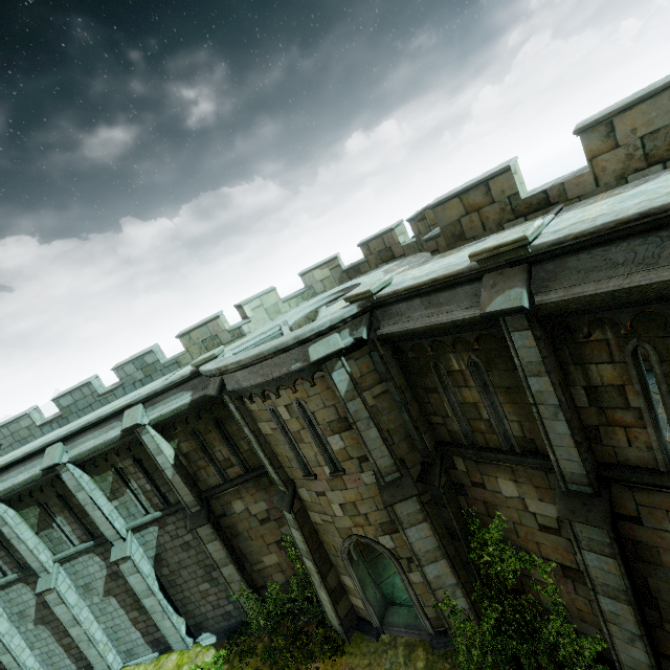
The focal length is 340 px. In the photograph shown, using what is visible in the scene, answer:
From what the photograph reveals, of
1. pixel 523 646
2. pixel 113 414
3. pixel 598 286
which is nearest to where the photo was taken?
pixel 598 286

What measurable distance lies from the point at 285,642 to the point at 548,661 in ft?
28.8

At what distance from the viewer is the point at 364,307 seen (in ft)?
26.6

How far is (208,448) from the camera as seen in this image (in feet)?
41.5

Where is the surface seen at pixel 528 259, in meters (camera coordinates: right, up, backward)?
(3.12, 1.22, -5.41)

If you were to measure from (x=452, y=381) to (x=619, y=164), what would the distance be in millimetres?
5623

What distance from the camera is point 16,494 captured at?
1328 cm

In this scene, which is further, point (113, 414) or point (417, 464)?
point (113, 414)

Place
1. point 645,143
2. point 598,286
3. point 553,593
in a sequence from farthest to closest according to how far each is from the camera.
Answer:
point 553,593
point 645,143
point 598,286

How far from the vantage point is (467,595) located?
9125 mm

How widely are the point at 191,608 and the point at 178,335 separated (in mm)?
11490

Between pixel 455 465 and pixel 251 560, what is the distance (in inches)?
379

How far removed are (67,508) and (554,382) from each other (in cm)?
1754

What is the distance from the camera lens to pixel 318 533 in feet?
37.0

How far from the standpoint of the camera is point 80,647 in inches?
551

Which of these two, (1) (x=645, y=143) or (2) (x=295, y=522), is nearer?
(1) (x=645, y=143)

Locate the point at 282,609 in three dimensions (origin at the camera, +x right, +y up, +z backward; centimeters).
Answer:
(-208, -1081, -1318)

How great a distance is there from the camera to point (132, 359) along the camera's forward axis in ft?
51.2

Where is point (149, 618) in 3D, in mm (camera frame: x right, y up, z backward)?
(-7839, -11947, -14133)

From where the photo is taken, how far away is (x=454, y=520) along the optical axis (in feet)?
30.2

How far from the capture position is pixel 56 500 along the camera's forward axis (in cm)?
1334

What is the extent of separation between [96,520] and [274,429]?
9130mm

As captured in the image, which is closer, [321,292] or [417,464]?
[417,464]
